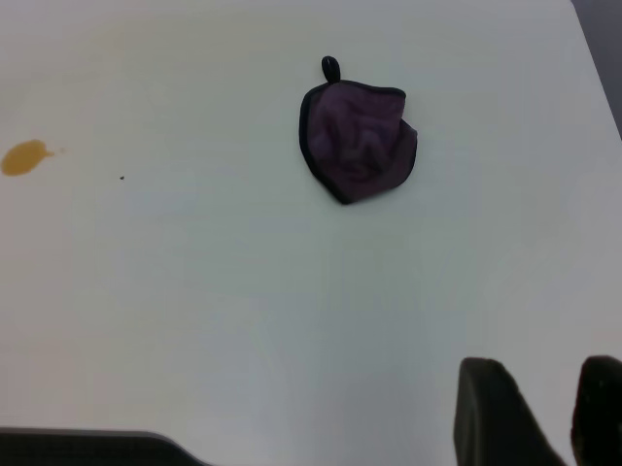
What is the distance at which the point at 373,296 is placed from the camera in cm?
52.7

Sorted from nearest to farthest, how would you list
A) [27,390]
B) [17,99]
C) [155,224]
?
[27,390] < [155,224] < [17,99]

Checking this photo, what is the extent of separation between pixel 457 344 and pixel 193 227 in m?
0.260

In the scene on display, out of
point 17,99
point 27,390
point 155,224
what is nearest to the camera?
point 27,390

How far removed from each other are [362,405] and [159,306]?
0.191 m

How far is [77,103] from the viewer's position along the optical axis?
632 millimetres

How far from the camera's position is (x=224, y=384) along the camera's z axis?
1.578 ft

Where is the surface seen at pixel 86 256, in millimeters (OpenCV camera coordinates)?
(-198, 17, 538)

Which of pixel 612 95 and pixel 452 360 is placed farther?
pixel 612 95

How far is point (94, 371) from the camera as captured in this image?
48.4 centimetres

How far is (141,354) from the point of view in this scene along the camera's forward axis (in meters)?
0.492

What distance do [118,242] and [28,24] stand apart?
0.328 meters

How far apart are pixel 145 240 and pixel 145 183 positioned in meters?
0.065

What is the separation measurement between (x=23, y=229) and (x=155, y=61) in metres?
0.243

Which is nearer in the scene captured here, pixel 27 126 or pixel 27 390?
pixel 27 390

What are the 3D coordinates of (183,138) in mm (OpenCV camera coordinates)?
(-127, -103, 613)

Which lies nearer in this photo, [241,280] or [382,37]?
[241,280]

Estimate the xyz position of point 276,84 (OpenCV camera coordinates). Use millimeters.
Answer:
(-32, -171, 658)

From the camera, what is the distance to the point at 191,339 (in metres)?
0.500

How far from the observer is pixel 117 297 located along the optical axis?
51.8 centimetres

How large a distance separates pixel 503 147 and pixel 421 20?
207mm

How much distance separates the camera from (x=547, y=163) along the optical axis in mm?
613

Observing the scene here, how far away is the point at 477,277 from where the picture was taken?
541mm
